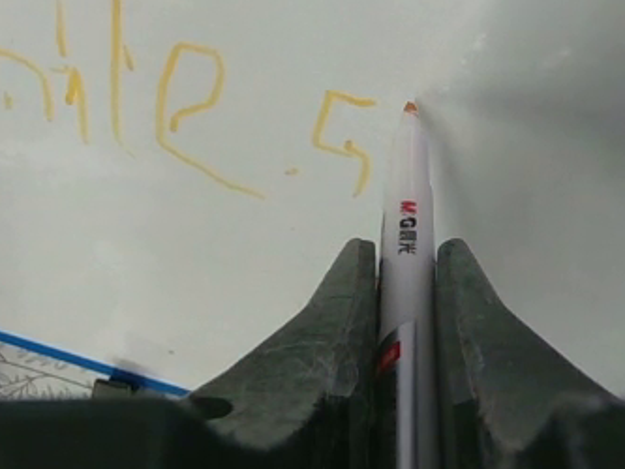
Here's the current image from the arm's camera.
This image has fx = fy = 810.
Of the spot at pixel (x=590, y=23) and the spot at pixel (x=365, y=83), which has the smaller depth?
[A] the spot at pixel (x=590, y=23)
[B] the spot at pixel (x=365, y=83)
Answer:
[A] the spot at pixel (x=590, y=23)
i need the depth for the spot at pixel (x=350, y=304)
[A] 11.1 cm
[B] 18.9 cm
[C] 3.8 cm
[D] 6.5 cm
Answer:
[A] 11.1 cm
Depth comparison between the spot at pixel (x=25, y=239) and the spot at pixel (x=271, y=194): which is farther?
[A] the spot at pixel (x=271, y=194)
[B] the spot at pixel (x=25, y=239)
Answer:
[B] the spot at pixel (x=25, y=239)
From the camera's point of view, is the spot at pixel (x=436, y=413) or the spot at pixel (x=115, y=169) farther away?
[A] the spot at pixel (x=115, y=169)
[B] the spot at pixel (x=436, y=413)
Answer:
[A] the spot at pixel (x=115, y=169)
What is the Euclidean distance between the spot at pixel (x=115, y=169) and the spot at pixel (x=436, y=413)?
[A] 17.2 cm
[B] 8.9 cm
Answer:
[A] 17.2 cm
What's the straight distance from the spot at pixel (x=271, y=194) over to the spot at pixel (x=590, y=23)?
[A] 5.7 cm
[B] 10.5 cm
Answer:
[B] 10.5 cm
